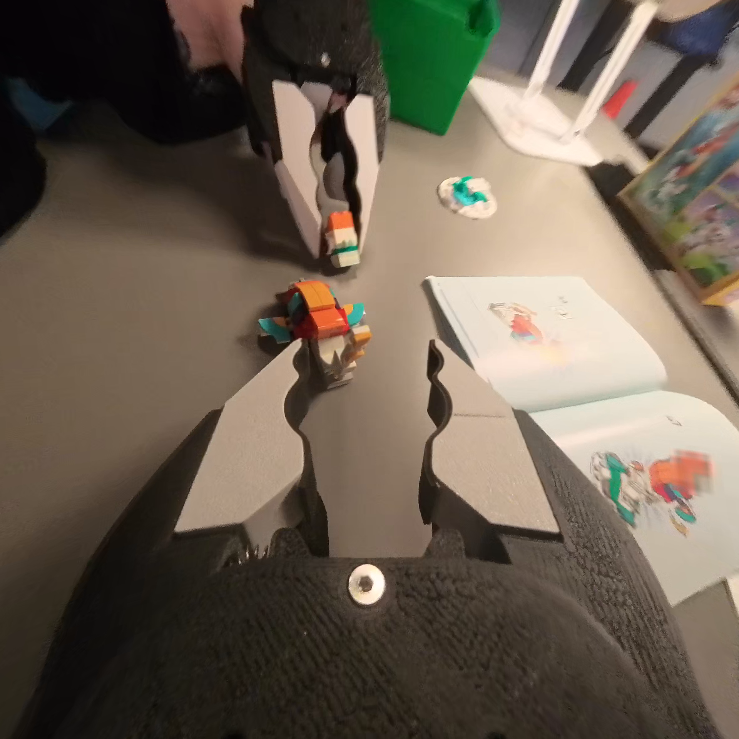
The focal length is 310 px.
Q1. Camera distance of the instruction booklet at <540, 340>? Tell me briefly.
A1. 23.8 centimetres, roughly.

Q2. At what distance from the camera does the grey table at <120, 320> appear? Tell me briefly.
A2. Roughly 17.9 centimetres.

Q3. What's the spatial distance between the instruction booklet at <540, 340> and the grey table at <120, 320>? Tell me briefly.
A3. Approximately 28.1 centimetres.

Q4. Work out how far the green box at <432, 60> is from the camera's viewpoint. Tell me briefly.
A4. Somewhere near 33.4 centimetres.

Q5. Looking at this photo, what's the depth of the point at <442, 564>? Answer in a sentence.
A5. It's roughly 5.2 centimetres from the lens.

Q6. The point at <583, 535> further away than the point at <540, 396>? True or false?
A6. False

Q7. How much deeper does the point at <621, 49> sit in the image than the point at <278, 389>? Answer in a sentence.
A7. The gap is 27.6 centimetres.

